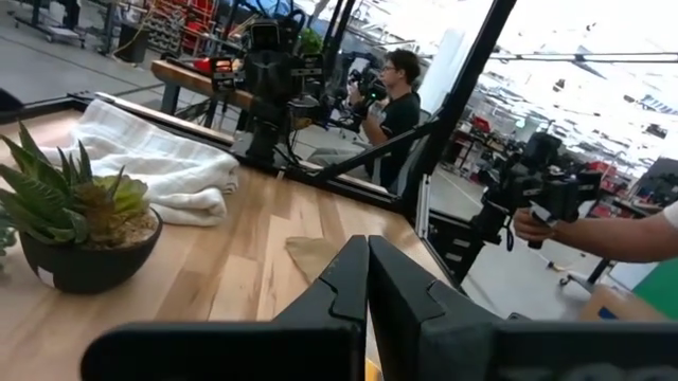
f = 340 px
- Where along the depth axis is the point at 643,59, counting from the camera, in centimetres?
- about 394.3 centimetres
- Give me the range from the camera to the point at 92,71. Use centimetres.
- about 405.4 centimetres
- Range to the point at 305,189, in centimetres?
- about 74.5 centimetres
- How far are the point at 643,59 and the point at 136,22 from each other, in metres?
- about 6.553 metres
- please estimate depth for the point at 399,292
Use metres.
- about 0.070 metres
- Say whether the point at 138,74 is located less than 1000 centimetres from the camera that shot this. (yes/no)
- yes
